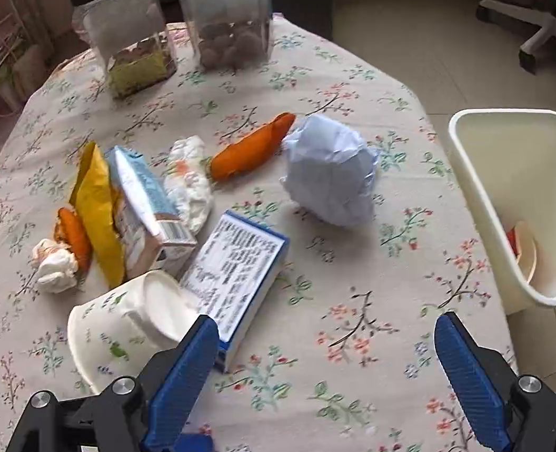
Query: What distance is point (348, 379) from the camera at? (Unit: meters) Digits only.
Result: 0.195
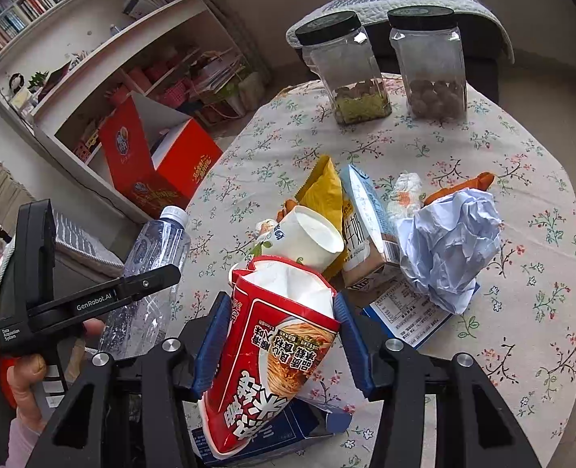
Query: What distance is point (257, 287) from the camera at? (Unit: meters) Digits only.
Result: 0.104
